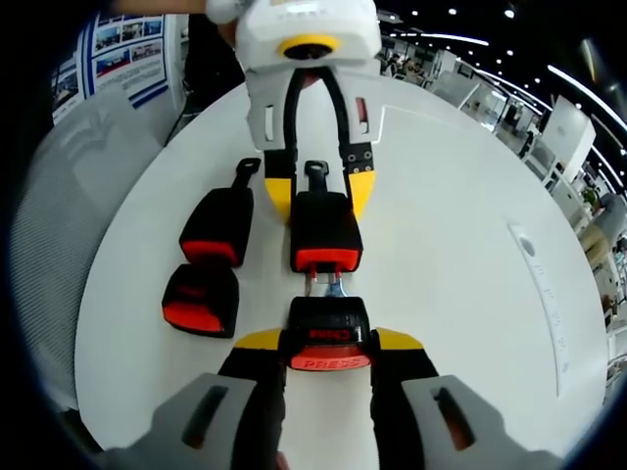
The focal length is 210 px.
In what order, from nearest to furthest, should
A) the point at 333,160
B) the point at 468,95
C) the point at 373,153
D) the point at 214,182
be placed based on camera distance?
the point at 214,182 < the point at 333,160 < the point at 373,153 < the point at 468,95

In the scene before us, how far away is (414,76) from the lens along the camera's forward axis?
3503 millimetres

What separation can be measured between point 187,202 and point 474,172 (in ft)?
1.553

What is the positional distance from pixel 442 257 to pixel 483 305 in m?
0.068

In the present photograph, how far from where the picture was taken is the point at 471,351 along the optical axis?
122 mm

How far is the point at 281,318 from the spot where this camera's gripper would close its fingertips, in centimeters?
3.3

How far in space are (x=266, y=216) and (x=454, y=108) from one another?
1247 millimetres

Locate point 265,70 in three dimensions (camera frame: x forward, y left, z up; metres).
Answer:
(0.099, 0.037, 0.111)

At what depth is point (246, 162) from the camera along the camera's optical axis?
234 millimetres

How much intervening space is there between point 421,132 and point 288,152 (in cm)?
39.3

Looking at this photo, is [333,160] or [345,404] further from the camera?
[333,160]

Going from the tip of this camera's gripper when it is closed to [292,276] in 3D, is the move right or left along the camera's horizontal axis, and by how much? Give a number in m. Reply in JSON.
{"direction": "left", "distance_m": 0.026}

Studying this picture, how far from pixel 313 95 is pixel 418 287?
0.551 m

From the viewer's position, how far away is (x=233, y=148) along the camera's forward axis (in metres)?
0.265

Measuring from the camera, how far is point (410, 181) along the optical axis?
249 millimetres

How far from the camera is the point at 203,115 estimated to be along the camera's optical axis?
36.7cm

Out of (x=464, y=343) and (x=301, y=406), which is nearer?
(x=301, y=406)

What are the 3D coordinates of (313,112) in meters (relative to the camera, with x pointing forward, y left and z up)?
(0.377, 0.014, 0.268)

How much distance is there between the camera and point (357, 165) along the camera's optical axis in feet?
0.491

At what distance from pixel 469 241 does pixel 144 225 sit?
37.1 centimetres

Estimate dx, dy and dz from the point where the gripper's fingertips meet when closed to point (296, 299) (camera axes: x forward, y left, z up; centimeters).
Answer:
(0.2, 2.0, 2.4)

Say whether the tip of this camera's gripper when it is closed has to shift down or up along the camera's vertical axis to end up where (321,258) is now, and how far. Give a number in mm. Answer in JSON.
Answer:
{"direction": "up", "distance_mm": 48}

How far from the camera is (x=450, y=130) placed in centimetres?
45.6

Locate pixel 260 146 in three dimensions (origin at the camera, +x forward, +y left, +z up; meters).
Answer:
(0.136, 0.044, 0.068)

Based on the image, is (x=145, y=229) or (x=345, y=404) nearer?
(x=345, y=404)

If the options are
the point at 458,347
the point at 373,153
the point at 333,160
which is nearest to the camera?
the point at 458,347

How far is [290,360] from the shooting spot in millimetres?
103
